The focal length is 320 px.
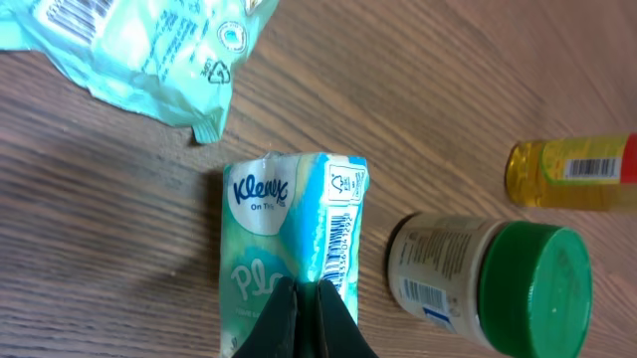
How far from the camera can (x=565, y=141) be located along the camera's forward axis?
0.844ft

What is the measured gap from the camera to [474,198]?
0.828 feet

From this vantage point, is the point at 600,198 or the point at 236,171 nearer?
the point at 236,171

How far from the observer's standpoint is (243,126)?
0.152 m

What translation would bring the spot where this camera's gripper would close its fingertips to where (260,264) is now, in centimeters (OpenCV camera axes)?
(-1.8, -0.7, 0.9)

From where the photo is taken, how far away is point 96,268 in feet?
0.394

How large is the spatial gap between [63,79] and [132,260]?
0.072 metres

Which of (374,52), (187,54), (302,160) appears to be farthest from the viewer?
(374,52)

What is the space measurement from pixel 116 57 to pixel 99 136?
0.104 ft

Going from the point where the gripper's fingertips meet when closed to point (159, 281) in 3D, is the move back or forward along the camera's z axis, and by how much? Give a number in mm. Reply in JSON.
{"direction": "forward", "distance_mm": 37}

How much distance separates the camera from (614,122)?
43.1cm

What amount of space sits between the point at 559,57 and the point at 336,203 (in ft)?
1.241

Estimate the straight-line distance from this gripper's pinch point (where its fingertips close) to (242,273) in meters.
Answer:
0.029

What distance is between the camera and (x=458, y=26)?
0.245 metres

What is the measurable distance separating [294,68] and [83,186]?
0.353 feet

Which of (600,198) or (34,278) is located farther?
(600,198)

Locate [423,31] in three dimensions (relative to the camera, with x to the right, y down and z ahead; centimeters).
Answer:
(7.5, -10.2, 22.3)

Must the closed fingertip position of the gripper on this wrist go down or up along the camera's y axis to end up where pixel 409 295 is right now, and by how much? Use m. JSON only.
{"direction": "down", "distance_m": 0.032}

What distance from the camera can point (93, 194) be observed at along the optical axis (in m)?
0.120

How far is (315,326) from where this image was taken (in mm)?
82

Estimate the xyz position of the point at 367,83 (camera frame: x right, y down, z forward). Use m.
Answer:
(0.031, -0.057, 0.194)

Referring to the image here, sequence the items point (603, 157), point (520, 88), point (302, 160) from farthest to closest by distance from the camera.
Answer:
point (520, 88) → point (603, 157) → point (302, 160)

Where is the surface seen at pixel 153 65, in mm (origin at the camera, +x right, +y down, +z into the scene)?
(-58, -40, 114)

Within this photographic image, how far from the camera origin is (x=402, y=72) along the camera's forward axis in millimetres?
211

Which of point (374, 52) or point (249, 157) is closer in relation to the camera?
point (249, 157)

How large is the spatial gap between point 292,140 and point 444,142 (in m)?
0.125

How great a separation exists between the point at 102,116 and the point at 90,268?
0.187 ft
